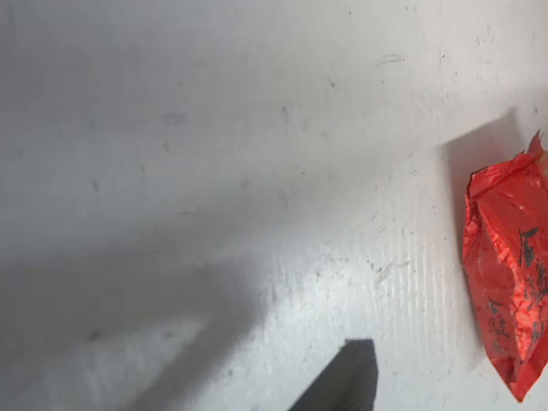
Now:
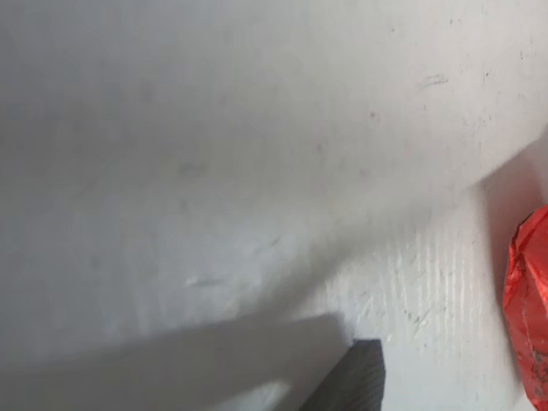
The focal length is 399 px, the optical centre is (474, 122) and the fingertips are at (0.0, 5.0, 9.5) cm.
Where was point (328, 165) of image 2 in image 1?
[292, 125]
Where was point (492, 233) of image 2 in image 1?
[453, 200]
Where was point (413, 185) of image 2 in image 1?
[374, 149]
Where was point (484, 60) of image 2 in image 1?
[441, 43]
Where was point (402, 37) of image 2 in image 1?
[359, 20]
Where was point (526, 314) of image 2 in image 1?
[481, 264]
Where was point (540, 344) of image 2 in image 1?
[494, 294]
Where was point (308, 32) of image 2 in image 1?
[272, 12]
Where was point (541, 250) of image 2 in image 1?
[495, 204]
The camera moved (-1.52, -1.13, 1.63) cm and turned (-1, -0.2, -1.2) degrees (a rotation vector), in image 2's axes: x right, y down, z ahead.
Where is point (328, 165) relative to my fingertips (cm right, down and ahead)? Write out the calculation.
In image 1: (292, 125)
Lens distortion: small
Without the rotation = (292, 125) rotated by (1, 0.2, 1.2) degrees = (294, 114)
Parallax in y = 114 − 165 = -51 px
Pixels from centre = 114 − 122 = -8 px
Depth = (focal length × move down − pixels from centre × move ahead) ÷ parallax = (399 × (-1.13) − (-8) × 1.63) ÷ (-51) = (-450.87 − (-13.04)) ÷ (-51) = -437.83 ÷ (-51) = 8.6 cm
Right of the camera = (x − centre x) × depth ÷ focal length = (328 − 474) × 8.6 ÷ 399 = -3.1 cm
Down from the camera = (y − centre y) × depth ÷ focal length = (165 − 122) × 8.6 ÷ 399 = 0.9 cm
From the fingertips = (right, down, depth) − fingertips = (-3.1, 0.9, 8.6) − (0.0, 5.0, 9.5) = (-3.1, -4.1, -0.9) cm
Is that point where the fingertips would close? no
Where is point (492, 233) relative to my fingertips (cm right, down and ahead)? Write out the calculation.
In image 1: (453, 200)
Lens distortion: small
Without the rotation = (453, 200) rotated by (1, 0.2, 1.2) degrees = (453, 192)
Parallax in y = 192 − 233 = -41 px
Pixels from centre = 192 − 122 = 70 px
Depth = (focal length × move down − pixels from centre × move ahead) ÷ parallax = (399 × (-1.13) − 70 × 1.63) ÷ (-41) = (-450.87 − 114.1) ÷ (-41) = -564.97 ÷ (-41) = 13.8 cm
Right of the camera ≈ 0.6 cm
Down from the camera ≈ 3.6 cm
From the fingertips = (right, down, depth) − fingertips = (0.6, 3.6, 13.8) − (0.0, 5.0, 9.5) = (0.6, -1.4, 4.3) cm
Is that point where the fingertips would close? no
